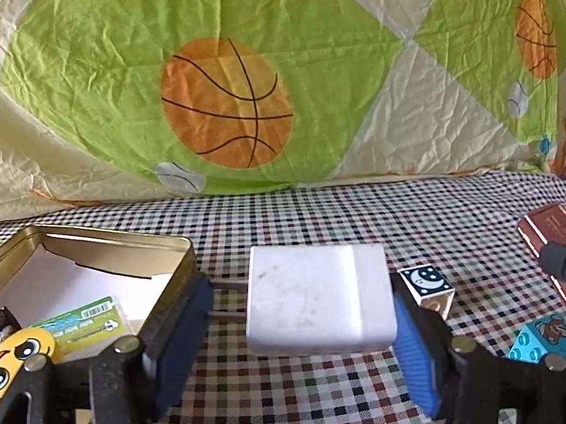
the white charger block aperture needed: 5 centimetres
further back: the blue bear cube at 549,334 or the white charger block: the blue bear cube
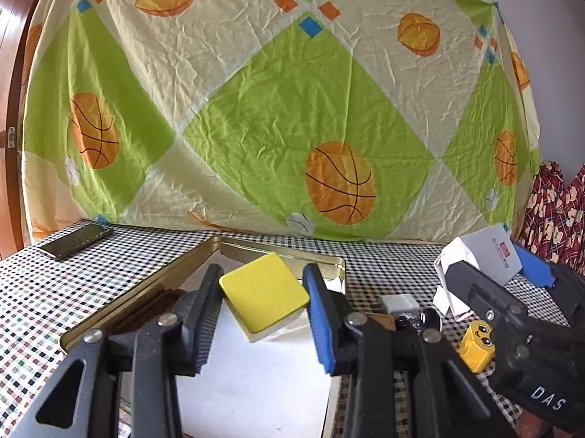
the yellow square block at 264,295 aperture needed: 3 centimetres
further back: the gold tin tray or the yellow square block at 264,295: the gold tin tray
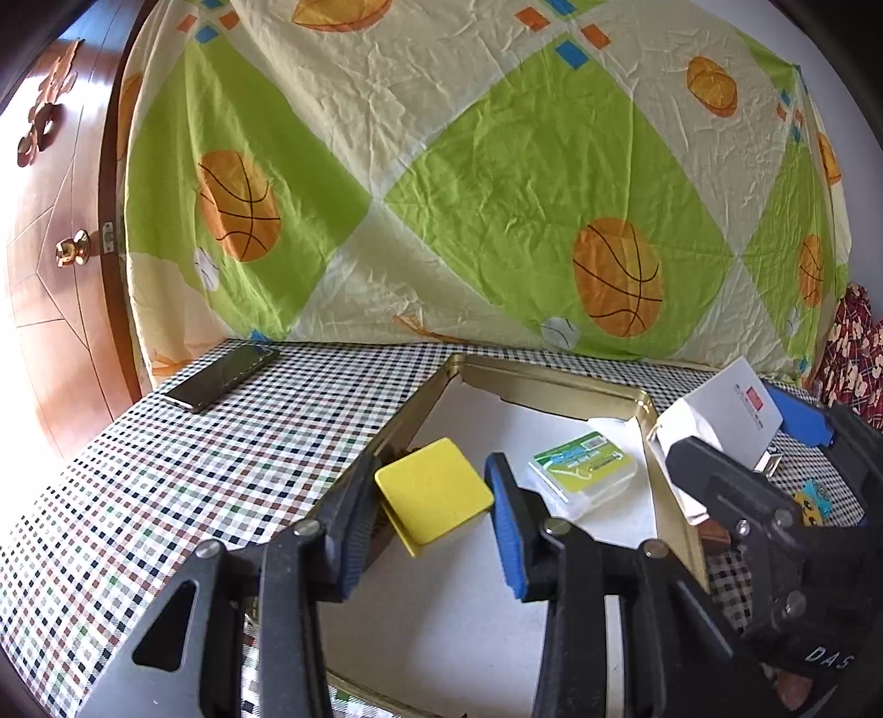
the yellow block at 430,489 aperture needed: 3 centimetres
further back: the black phone or the patterned sheet at 166,479: the black phone
